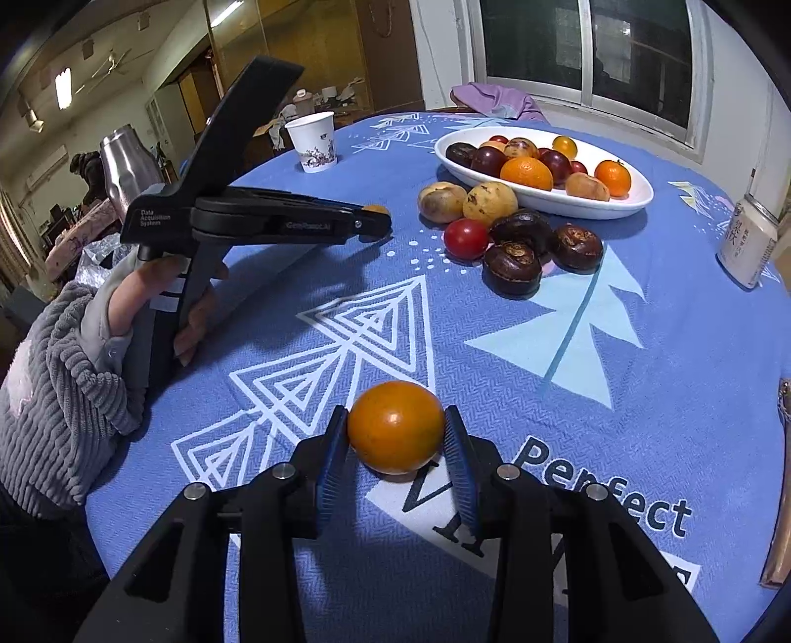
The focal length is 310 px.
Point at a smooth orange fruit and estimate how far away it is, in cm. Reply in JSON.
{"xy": [396, 426], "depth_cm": 10.2}
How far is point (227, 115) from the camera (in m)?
0.10
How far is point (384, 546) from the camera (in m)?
0.10
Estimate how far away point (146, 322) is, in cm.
13.8
